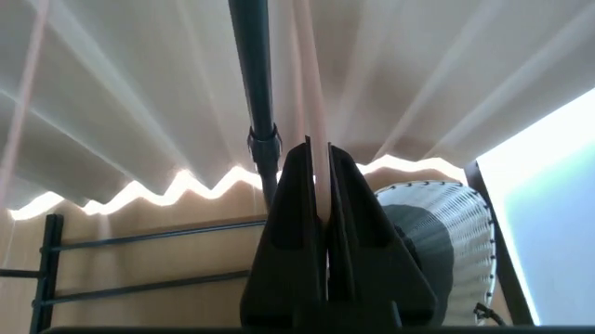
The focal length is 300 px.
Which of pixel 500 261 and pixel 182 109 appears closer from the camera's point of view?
pixel 182 109

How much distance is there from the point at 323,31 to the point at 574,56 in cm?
57.6

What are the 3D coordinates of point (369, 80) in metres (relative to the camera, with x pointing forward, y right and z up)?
(0.744, 0.179, 0.217)

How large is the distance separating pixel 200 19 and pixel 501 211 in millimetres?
1080

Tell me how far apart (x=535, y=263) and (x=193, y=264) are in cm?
106.8

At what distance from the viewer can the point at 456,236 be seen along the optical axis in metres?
0.74

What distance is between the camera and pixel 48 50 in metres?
0.45

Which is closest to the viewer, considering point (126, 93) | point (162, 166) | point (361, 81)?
point (126, 93)

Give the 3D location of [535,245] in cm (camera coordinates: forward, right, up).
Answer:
(90.7, 72.1, -23.2)

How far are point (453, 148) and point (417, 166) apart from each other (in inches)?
5.94

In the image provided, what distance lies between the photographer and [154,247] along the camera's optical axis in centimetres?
100.2

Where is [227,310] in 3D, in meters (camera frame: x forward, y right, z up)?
(0.959, -0.219, -0.451)

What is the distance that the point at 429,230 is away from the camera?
819mm

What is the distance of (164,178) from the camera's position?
1.03m

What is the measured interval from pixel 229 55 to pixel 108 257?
2.715 ft

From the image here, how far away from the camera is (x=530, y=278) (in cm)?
94.1

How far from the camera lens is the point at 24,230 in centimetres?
98.7

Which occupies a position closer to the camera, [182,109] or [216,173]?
[182,109]

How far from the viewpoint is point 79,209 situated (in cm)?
102.6

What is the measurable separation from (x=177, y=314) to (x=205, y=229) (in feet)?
0.89

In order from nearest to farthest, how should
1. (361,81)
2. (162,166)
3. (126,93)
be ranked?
1. (126,93)
2. (361,81)
3. (162,166)

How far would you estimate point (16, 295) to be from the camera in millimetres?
928

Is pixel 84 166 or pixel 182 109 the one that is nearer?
pixel 182 109
